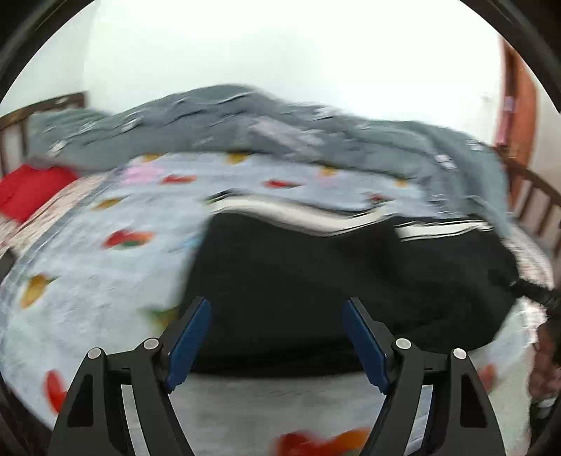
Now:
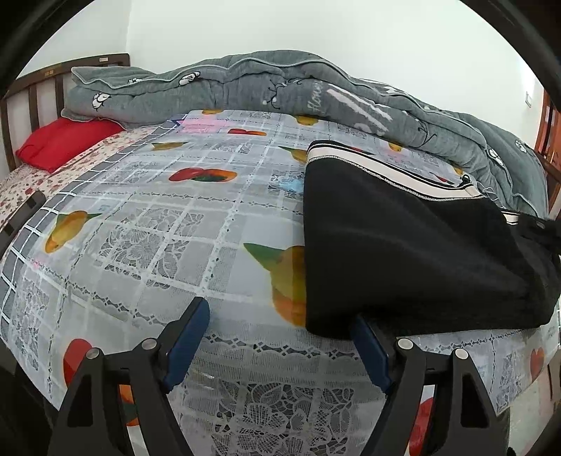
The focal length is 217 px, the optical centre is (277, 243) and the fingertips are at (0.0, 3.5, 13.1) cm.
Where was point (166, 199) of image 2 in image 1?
[99, 266]
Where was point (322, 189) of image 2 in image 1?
[213, 246]
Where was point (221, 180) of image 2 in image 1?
[143, 242]
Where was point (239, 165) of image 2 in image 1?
[161, 223]
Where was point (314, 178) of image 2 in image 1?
[209, 234]
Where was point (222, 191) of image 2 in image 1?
[140, 255]
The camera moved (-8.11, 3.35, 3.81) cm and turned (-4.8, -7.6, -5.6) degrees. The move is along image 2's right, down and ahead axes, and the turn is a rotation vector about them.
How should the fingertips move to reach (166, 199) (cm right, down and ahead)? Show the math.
Match in image 1: (99, 266)
Lens distortion: too large to triangulate
Depth by eye ~ 18.9 cm
Right of the camera ~ -10.9 cm
Down from the camera ~ -4.3 cm
From the fingertips = (right, down, depth) - fingertips = (-10.9, -4.3, 18.9) - (0.0, 3.5, 13.1) = (-10.9, -7.8, 5.8) cm
Between the fingers? no
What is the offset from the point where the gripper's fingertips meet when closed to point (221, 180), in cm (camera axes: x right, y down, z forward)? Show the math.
Match in image 1: (143, 242)
Lens distortion: too large to triangulate
Depth by eye ~ 22.6 cm
Right of the camera ~ -6.1 cm
Down from the camera ~ -7.0 cm
From the fingertips = (right, down, depth) - fingertips = (-6.1, -7.0, 22.6) - (0.0, 3.5, 13.1) = (-6.1, -10.5, 9.5) cm
Between the fingers? no
